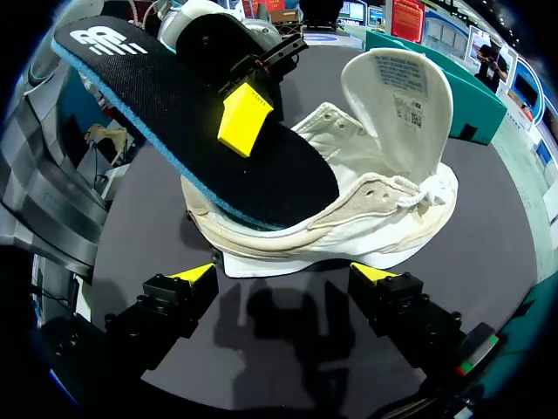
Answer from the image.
| the insole at column 200, row 140 depth estimate | 7.8 cm |
| the surface at column 381, row 289 camera depth | 6.8 cm |
| the surface at column 423, row 263 camera range | 15.8 cm |
| line length the white shoe at column 349, row 209 to the surface at column 332, row 248 | 3.2 cm |
